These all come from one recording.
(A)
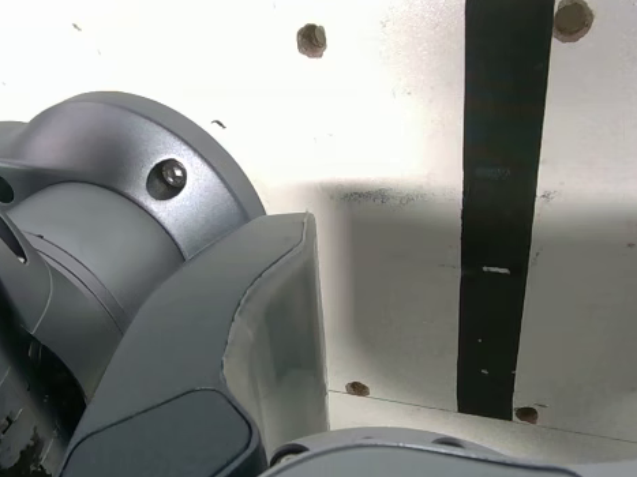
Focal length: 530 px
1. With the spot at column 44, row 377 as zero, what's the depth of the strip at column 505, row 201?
I'd say 1.1 inches.
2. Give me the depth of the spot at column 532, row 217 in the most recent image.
About 6.1 inches.
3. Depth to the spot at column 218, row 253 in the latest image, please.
Estimated at 4.1 inches.
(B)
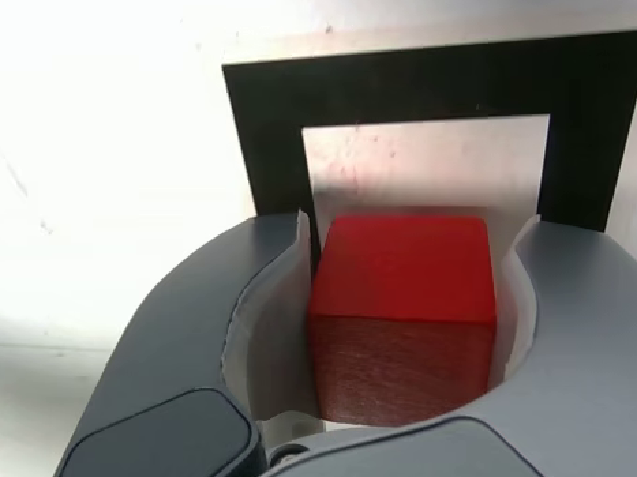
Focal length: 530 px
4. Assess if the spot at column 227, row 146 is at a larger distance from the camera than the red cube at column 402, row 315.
Yes.
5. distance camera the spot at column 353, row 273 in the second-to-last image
Estimated at 7.3 inches.
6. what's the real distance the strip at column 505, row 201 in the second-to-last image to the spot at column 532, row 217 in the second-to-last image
It comes to 0.4 inches.
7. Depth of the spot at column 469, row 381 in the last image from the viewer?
Around 4.6 inches.
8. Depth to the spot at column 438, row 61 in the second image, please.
5.0 inches, roughly.
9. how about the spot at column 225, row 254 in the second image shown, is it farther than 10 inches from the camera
No.
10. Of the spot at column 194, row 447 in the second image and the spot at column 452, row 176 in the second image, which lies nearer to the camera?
I'd say the spot at column 194, row 447 in the second image.
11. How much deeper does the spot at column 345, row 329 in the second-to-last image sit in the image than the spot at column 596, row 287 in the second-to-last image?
That's about 1.6 inches.
